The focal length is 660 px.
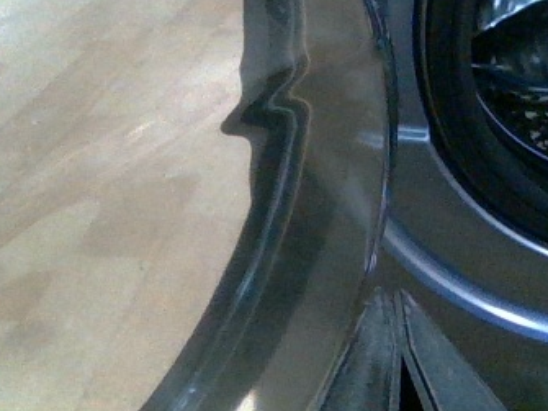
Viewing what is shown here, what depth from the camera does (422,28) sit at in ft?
1.32

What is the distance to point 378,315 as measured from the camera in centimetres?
9.0

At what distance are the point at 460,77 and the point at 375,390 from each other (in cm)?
38.7

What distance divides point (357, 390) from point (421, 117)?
39.5 cm

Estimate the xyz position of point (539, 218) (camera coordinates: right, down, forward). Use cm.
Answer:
(20.3, 1.0, 48.7)

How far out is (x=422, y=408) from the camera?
0.08 meters

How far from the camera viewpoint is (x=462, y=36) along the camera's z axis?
40.9cm

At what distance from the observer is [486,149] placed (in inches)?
18.26

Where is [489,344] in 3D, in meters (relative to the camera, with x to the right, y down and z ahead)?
(0.182, 0.117, 0.539)

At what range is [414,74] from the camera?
1.409 ft

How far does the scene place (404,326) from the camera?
8.8 cm

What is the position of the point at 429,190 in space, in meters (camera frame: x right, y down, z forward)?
(0.116, -0.011, 0.479)

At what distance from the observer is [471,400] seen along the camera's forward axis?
0.07 meters

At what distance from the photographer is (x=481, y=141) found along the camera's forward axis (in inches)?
18.10
